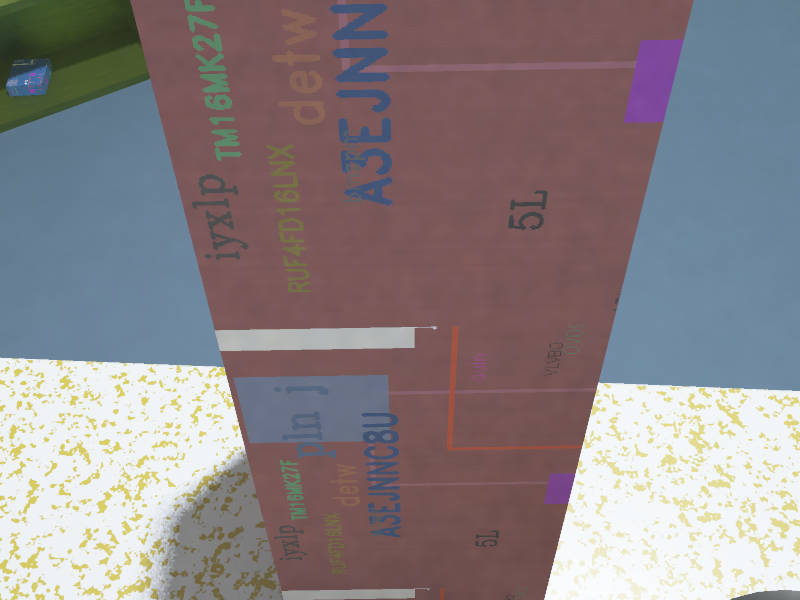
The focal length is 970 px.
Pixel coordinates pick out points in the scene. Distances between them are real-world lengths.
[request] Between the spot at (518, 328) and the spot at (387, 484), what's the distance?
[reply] 2.3 inches
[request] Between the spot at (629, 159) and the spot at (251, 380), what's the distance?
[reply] 3.2 inches
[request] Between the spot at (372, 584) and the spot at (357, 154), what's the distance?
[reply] 5.7 inches
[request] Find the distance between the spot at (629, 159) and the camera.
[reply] 5.5 inches
